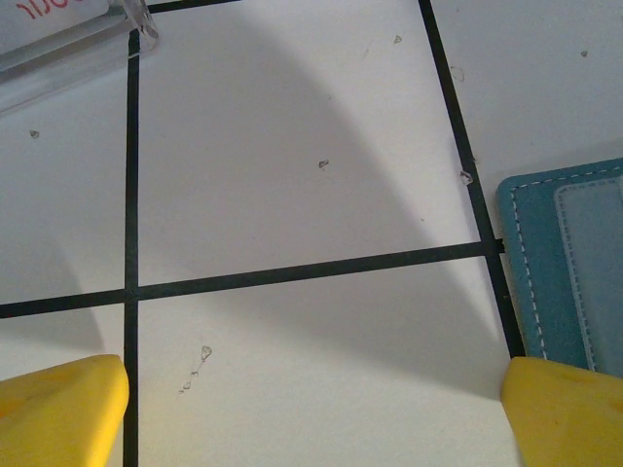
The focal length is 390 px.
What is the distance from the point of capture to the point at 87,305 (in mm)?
106

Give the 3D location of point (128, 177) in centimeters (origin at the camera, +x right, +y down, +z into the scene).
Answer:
(-5.5, -1.8, 11.7)

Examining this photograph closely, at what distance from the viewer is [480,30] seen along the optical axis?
124 mm

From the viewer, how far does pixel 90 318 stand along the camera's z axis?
0.345 ft

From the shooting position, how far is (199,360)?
101 millimetres

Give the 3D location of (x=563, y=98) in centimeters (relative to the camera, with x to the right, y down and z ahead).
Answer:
(7.7, -4.1, 11.5)

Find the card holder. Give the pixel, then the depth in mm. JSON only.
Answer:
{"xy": [565, 263], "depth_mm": 96}

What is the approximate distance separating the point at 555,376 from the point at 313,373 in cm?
5.4

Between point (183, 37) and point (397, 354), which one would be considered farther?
point (183, 37)

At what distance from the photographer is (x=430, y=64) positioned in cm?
12.1

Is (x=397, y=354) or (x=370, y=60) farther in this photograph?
(x=370, y=60)

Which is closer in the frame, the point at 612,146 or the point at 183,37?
the point at 612,146

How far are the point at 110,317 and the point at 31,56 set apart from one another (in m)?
0.09

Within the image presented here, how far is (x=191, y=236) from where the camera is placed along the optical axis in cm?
11.0

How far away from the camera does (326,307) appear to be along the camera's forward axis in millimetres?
103

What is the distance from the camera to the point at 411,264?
4.11 inches

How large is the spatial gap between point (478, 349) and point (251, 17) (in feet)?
0.41

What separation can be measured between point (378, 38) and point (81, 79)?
0.10 m
